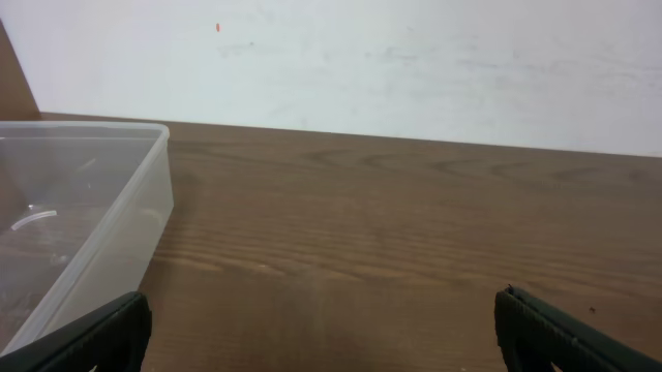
<question>Robot, how far forward along the gripper's pointing direction is the container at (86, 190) from your fingertips? Report lengths in mm. No need to be exact.</question>
<answer>284</answer>
<question>Would a move to the left bring the gripper in line with the container?</question>
<answer>yes</answer>
